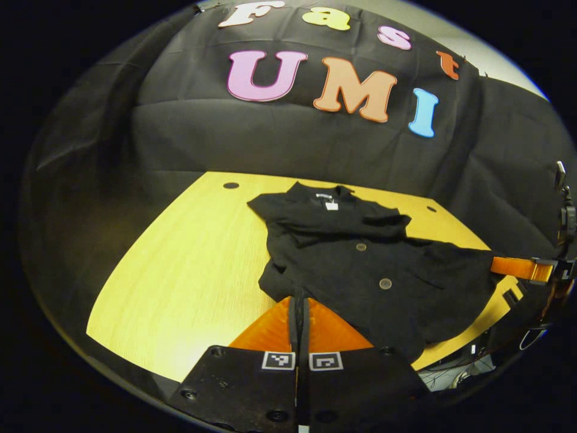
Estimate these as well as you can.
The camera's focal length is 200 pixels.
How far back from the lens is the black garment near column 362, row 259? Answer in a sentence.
The depth of the black garment near column 362, row 259 is 31.7 cm.

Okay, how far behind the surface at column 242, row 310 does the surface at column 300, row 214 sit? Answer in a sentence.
Along the optical axis, the surface at column 300, row 214 is offset behind the surface at column 242, row 310 by 17.6 cm.

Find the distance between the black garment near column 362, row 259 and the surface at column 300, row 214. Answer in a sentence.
The Euclidean distance from the black garment near column 362, row 259 to the surface at column 300, row 214 measures 16.2 cm.

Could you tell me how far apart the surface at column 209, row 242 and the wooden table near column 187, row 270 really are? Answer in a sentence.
The real-world distance between the surface at column 209, row 242 and the wooden table near column 187, row 270 is approximately 8.5 cm.

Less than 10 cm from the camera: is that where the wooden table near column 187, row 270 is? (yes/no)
No

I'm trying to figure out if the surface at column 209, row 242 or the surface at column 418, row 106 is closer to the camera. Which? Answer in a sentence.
Between the surface at column 209, row 242 and the surface at column 418, row 106, the one more in the foreground is the surface at column 209, row 242.

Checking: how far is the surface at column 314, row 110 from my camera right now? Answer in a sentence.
From the viewpoint of this photo, the surface at column 314, row 110 is 62.0 cm away.

